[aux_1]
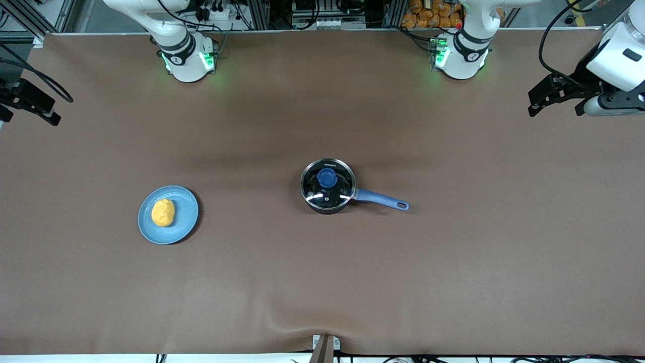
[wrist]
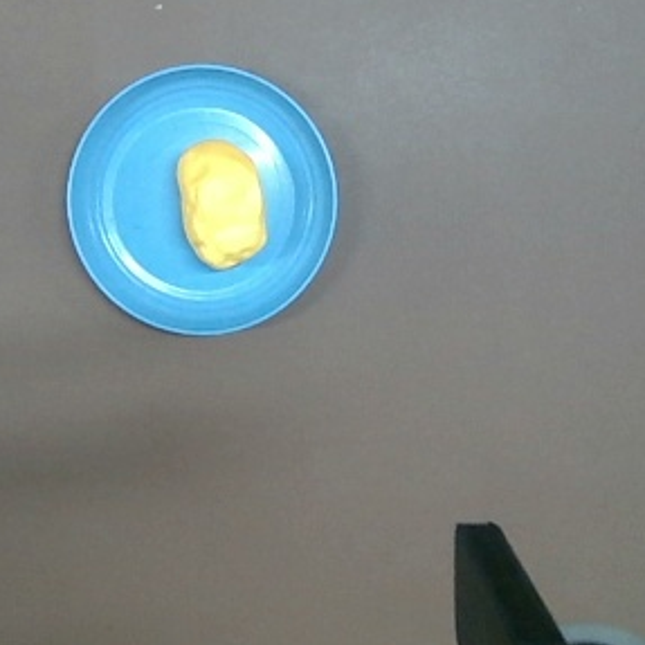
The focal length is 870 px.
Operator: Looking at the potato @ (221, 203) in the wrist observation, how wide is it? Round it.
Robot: approximately 6 cm
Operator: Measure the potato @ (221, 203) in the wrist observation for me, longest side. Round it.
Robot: approximately 9 cm
